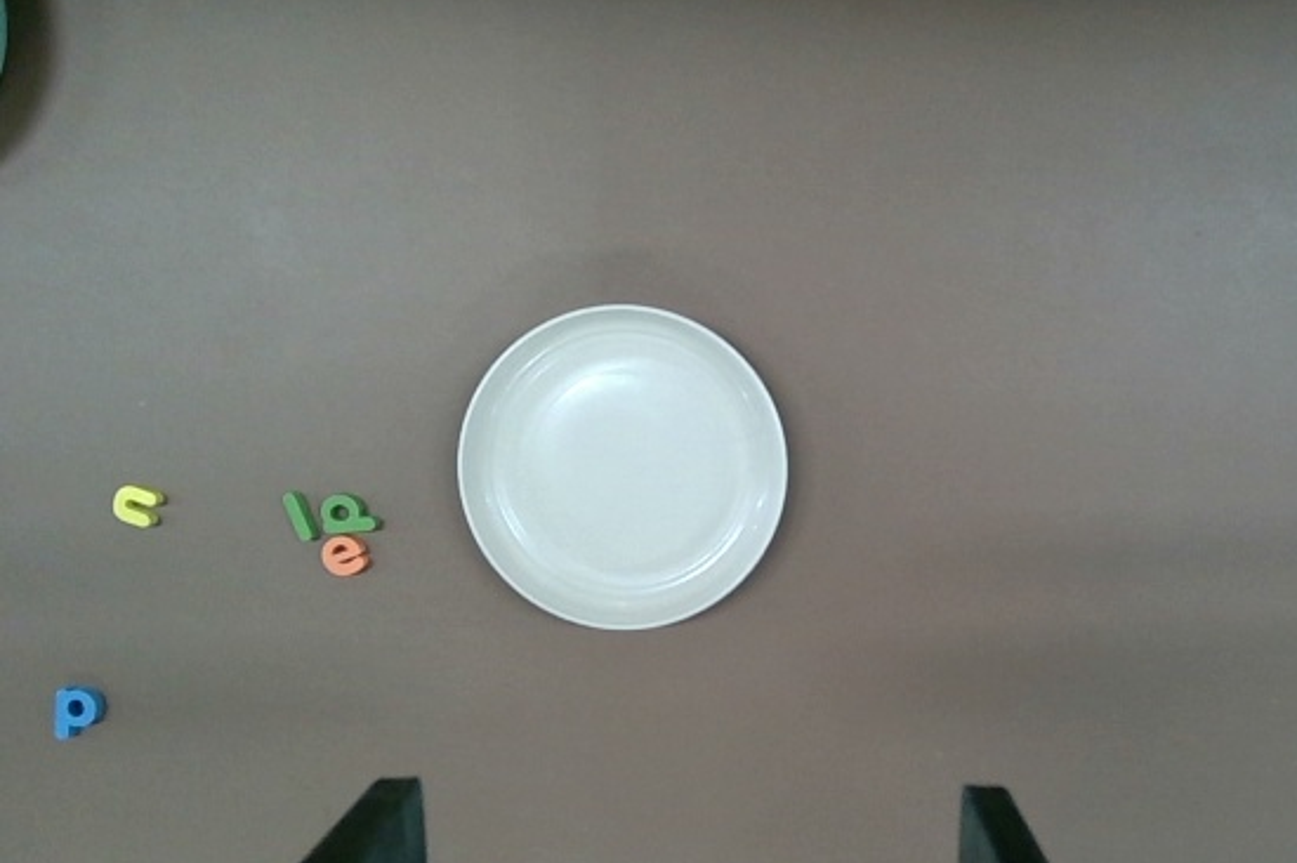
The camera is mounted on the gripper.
From the image, the width of the plate at pixel (x=621, y=458) is estimated at 20 centimetres.
In camera coordinates, the plate at pixel (x=621, y=458) has a depth of 57 centimetres.
